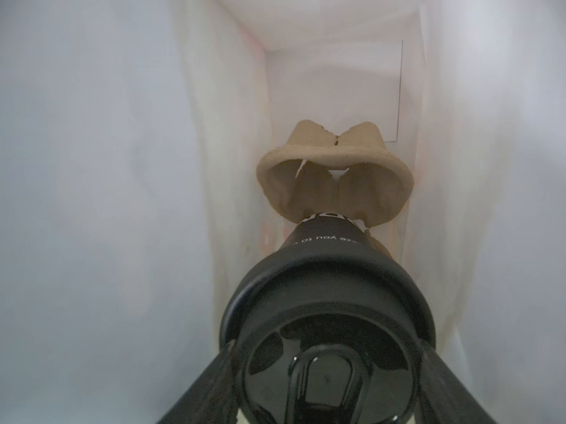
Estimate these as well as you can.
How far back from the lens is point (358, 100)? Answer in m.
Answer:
Close to 0.193 metres.
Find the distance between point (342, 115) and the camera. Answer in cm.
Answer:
Around 19.9 centimetres.
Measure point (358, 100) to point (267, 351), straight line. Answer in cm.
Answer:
I'd say 18.7 centimetres.
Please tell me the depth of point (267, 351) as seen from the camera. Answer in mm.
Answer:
Estimated at 75 millimetres.
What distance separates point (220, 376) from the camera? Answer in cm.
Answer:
Approximately 7.3 centimetres.
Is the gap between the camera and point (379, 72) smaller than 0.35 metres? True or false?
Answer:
true
